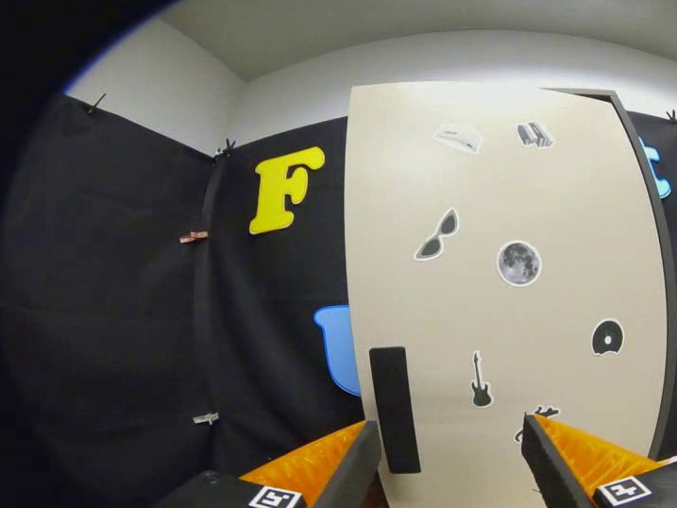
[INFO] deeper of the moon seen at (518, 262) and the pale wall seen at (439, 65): The pale wall.
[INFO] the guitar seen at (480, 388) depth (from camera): 0.206 m.
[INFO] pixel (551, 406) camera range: 0.180 m.
